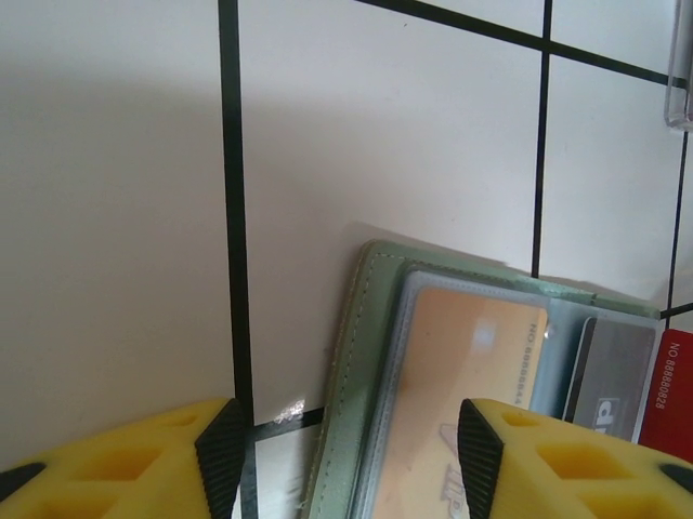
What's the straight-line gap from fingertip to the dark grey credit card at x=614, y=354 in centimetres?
11.1 centimetres.
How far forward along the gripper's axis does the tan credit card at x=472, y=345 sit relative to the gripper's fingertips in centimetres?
2.6 centimetres.
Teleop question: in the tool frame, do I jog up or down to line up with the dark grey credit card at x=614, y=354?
Down.
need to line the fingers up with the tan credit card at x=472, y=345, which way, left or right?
Right.
